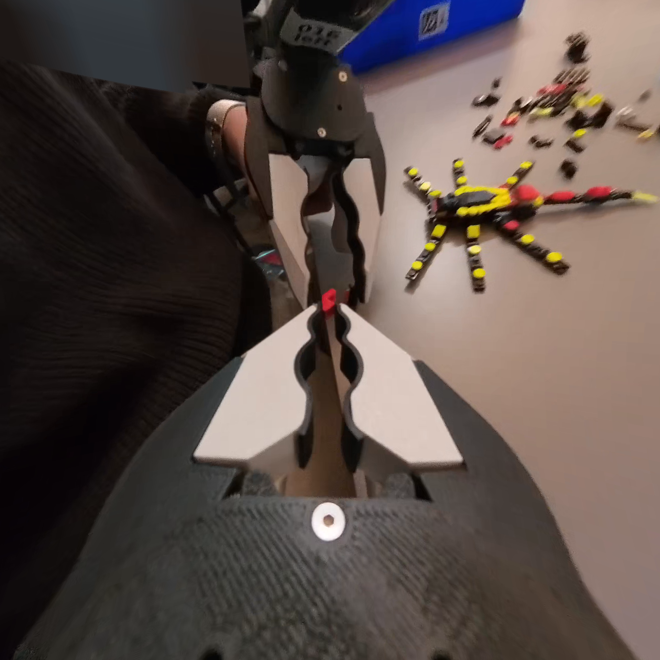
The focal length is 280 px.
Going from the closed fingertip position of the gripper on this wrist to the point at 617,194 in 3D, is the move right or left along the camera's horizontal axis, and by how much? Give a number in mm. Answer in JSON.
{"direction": "right", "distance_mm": 223}

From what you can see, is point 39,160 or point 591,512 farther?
point 39,160

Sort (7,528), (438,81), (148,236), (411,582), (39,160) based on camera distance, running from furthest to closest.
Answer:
(438,81) → (148,236) → (39,160) → (7,528) → (411,582)

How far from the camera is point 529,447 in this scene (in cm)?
16.0

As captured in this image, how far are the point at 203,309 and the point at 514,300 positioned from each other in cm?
23.6

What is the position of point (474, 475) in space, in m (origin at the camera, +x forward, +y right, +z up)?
(0.061, 0.032, -0.032)

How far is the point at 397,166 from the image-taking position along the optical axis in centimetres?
30.9

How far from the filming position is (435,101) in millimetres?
353

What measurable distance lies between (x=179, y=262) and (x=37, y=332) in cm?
10.0

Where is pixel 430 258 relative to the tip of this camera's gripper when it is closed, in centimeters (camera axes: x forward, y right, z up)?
(8.6, 8.7, 4.7)

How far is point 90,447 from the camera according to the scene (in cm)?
16.5

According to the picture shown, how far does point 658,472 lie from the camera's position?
0.466 feet

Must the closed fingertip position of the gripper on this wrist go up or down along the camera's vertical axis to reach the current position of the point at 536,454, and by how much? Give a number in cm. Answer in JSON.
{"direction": "down", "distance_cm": 8.5}

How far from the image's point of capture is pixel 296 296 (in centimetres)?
19.3

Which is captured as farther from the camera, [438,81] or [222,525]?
[438,81]

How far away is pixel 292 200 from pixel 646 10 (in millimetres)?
542

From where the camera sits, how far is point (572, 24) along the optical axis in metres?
0.363

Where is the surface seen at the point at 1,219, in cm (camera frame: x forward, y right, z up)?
(14.6, -17.4, 5.8)

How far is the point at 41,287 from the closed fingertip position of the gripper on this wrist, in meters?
0.163

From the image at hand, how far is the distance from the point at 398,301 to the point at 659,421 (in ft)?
0.533

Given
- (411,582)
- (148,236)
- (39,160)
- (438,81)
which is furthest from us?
(438,81)

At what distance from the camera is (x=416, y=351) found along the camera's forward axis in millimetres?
203

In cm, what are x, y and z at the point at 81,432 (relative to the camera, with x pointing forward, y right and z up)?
(16.1, -14.4, -6.0)

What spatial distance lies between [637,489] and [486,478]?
6.06 inches

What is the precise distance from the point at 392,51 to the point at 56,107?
467 millimetres

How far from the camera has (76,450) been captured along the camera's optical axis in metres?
0.159

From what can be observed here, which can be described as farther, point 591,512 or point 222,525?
point 591,512
